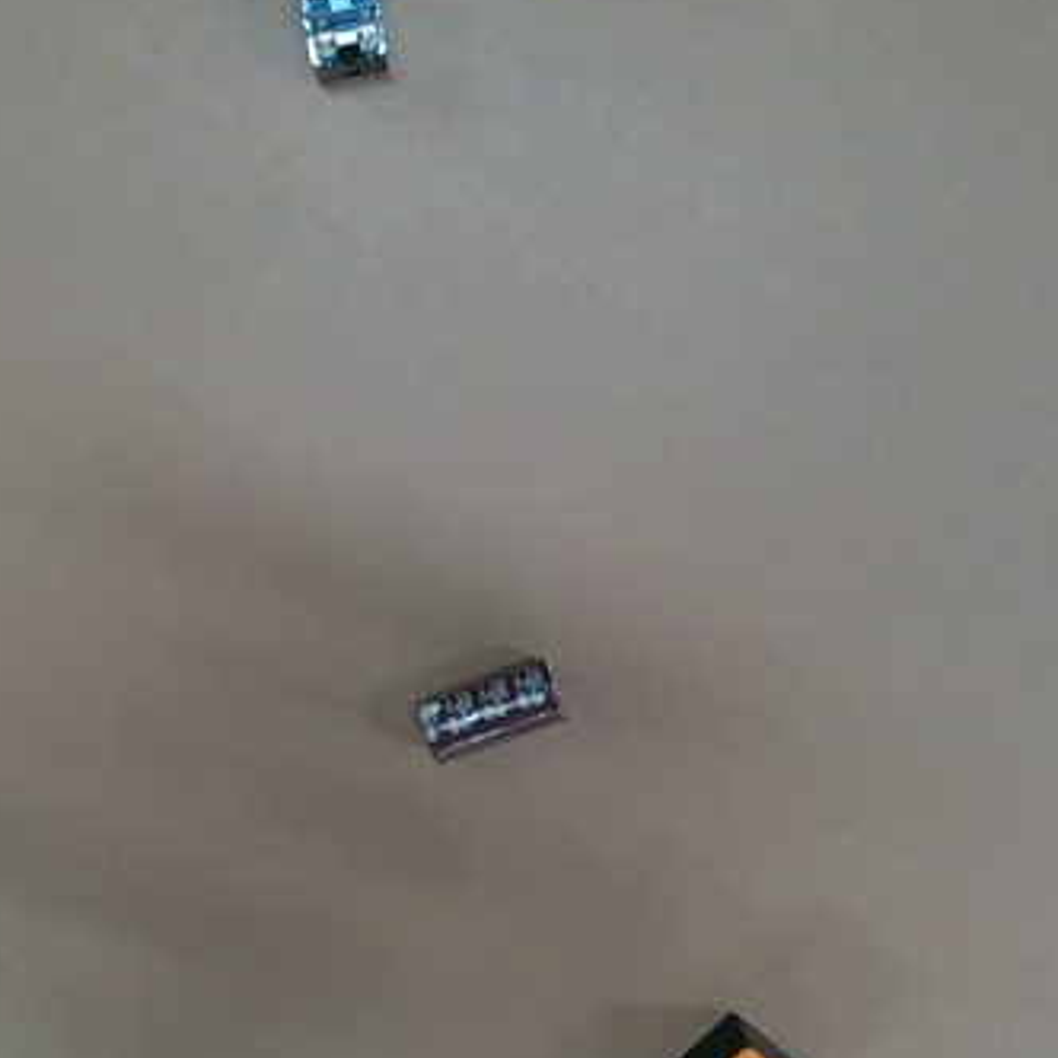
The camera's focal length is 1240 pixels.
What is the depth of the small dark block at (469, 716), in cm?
54.9
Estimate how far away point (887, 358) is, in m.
0.520
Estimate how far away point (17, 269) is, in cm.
53.0
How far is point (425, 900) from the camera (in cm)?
60.2
